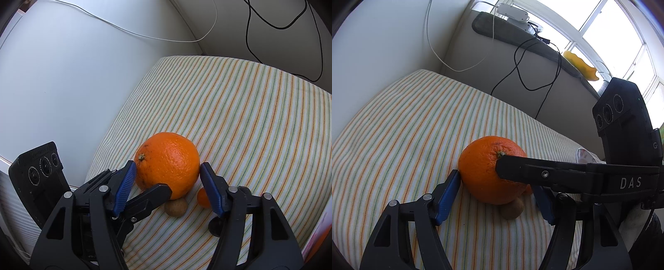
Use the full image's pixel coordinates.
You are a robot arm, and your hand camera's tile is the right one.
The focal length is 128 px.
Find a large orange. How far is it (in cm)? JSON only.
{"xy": [481, 166], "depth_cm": 10.2}
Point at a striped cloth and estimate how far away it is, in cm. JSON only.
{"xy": [404, 124], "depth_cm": 13.3}
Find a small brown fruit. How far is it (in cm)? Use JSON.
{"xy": [511, 210], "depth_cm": 11.7}
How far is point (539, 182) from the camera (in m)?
0.073
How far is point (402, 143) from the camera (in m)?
0.118
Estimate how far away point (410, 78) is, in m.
0.191
